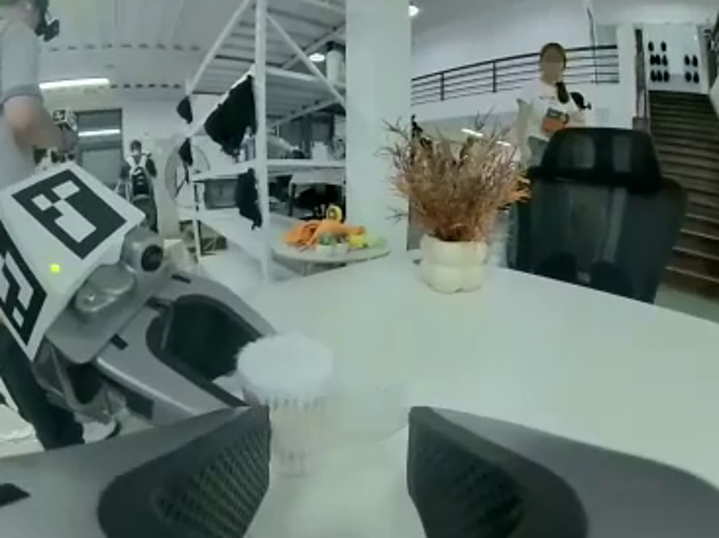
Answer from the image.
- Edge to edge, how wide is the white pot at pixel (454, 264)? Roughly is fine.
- 10cm
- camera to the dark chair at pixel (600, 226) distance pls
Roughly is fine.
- 68cm
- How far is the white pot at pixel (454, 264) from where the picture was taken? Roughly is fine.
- 42cm
